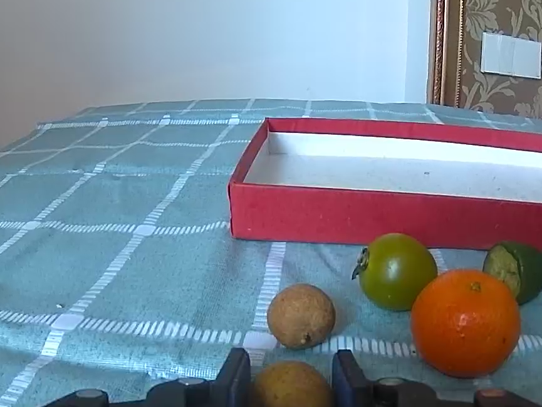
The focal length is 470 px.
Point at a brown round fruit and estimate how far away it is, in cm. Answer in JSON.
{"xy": [291, 404], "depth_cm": 12.5}
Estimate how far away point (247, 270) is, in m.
0.246
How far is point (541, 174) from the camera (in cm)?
40.0
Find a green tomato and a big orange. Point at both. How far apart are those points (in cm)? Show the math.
Green tomato: pixel (397, 270), depth: about 20.0 cm
Big orange: pixel (466, 322), depth: about 15.9 cm
Offset across the image: about 2.4 cm
Depth offset = 20.0 - 15.9 = 4.1 cm
Total distance = sqrt(offset across the image^2 + depth offset^2) = sqrt(2.4^2 + 4.1^2) = 4.8 cm
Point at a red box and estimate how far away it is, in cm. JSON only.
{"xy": [331, 216], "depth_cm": 26.1}
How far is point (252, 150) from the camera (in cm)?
34.8
